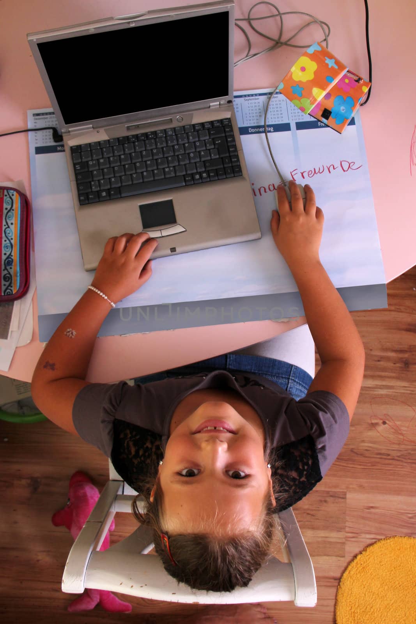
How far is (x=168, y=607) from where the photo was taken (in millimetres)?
1315

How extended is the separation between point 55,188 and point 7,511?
105 cm

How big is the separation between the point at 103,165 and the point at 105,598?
1189 millimetres

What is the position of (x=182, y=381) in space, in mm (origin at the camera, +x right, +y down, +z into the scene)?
(-47, 128, 822)

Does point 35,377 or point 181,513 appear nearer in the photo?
point 181,513

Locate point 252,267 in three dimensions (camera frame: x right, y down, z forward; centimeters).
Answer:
(8, -8, 81)

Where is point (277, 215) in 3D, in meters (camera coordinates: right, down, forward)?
(0.13, -0.18, 0.83)

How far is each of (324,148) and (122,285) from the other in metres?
0.46

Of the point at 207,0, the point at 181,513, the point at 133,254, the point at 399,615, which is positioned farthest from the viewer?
the point at 399,615

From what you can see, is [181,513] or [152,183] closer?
[181,513]

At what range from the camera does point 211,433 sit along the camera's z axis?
671mm

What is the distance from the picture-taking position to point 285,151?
33.7 inches

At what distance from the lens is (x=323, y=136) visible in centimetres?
86

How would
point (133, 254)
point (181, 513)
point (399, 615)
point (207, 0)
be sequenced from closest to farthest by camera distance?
1. point (181, 513)
2. point (133, 254)
3. point (207, 0)
4. point (399, 615)

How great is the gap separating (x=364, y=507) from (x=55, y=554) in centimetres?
95

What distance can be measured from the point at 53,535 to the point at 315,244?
3.87ft

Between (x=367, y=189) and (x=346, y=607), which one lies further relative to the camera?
(x=346, y=607)

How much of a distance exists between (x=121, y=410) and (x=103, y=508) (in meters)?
0.22

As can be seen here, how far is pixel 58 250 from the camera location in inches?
32.3

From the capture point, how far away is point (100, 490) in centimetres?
136

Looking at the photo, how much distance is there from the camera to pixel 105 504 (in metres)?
0.86

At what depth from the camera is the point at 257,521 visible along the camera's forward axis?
2.26 feet

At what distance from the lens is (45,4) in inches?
34.3
